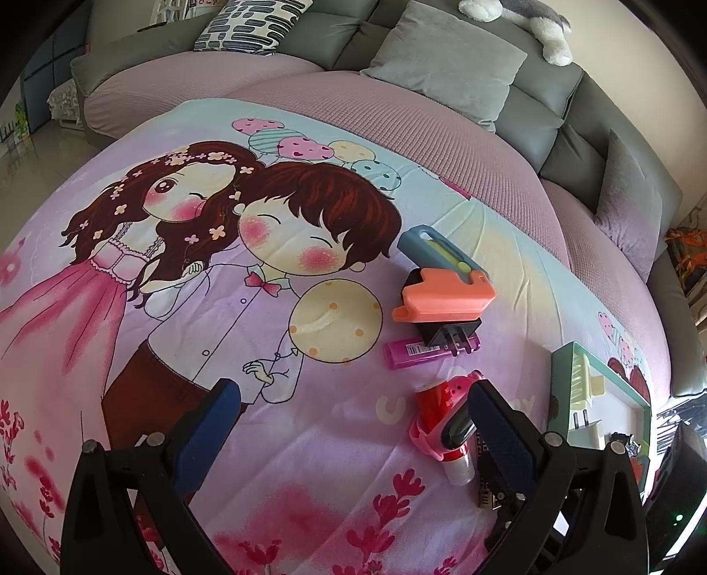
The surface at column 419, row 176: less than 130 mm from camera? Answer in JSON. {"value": false}
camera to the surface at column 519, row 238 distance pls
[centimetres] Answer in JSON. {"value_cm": 31.0}
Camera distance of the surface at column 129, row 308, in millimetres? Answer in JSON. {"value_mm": 140}
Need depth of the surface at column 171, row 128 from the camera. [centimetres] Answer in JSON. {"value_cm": 23.5}
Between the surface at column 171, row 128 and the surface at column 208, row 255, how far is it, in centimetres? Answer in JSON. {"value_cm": 23.7}
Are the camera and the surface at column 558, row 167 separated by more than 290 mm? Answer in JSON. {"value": true}
